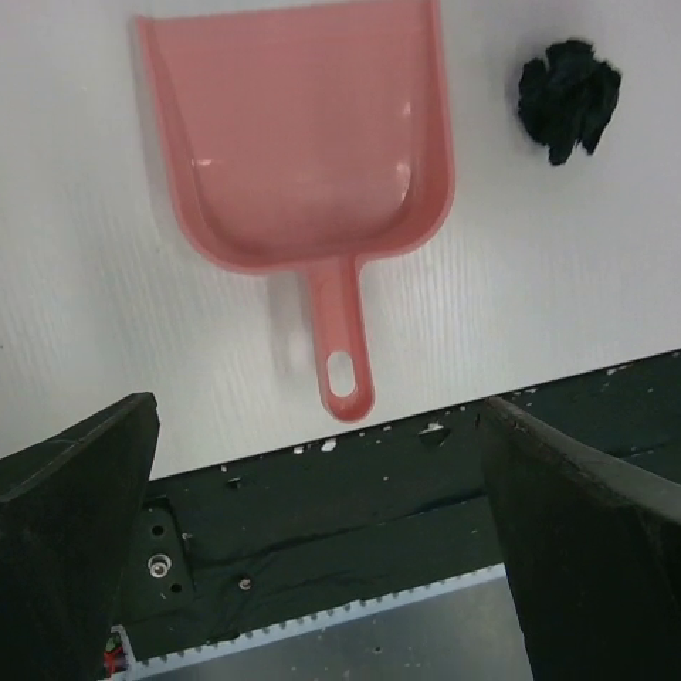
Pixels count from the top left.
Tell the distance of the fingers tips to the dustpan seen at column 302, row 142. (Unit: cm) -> The fingertips are 18.2 centimetres from the dustpan.
